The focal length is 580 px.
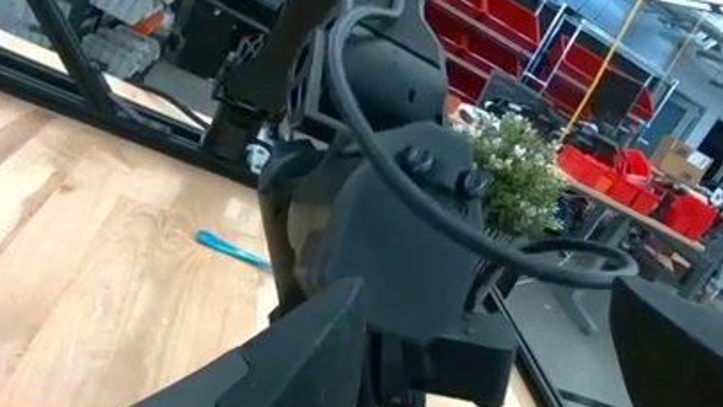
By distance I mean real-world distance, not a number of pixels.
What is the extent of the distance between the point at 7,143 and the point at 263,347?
0.54 meters

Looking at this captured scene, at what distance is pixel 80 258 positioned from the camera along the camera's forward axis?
0.44m

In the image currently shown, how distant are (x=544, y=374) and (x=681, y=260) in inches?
131.22

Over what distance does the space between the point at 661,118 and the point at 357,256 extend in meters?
4.71

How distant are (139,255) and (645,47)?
4.43m

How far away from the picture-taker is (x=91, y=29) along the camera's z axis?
216.7cm

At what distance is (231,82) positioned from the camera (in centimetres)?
63.1

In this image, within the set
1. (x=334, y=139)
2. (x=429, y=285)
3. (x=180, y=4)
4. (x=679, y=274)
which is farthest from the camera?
(x=679, y=274)

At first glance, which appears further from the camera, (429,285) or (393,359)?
(393,359)

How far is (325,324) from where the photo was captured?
0.08m

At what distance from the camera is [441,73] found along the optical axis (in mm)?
289

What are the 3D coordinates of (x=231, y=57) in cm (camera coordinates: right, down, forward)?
(-13.6, -15.6, 63.1)

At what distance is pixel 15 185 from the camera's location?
0.48m

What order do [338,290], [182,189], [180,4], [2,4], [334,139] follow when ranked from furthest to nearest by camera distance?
[180,4] > [2,4] > [182,189] > [334,139] > [338,290]

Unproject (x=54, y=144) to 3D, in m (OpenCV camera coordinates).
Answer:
(-0.278, -0.054, 0.557)

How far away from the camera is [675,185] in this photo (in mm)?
2443

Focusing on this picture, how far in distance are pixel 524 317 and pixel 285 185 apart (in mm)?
2367

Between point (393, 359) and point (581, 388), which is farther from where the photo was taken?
point (581, 388)

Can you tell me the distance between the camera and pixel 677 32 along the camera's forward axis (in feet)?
13.22

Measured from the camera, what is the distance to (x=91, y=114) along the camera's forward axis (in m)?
0.62

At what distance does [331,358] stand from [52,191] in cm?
48.0

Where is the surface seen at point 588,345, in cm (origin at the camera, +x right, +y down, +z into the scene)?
(102.9, 64.3, 249.2)

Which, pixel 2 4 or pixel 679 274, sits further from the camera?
pixel 679 274
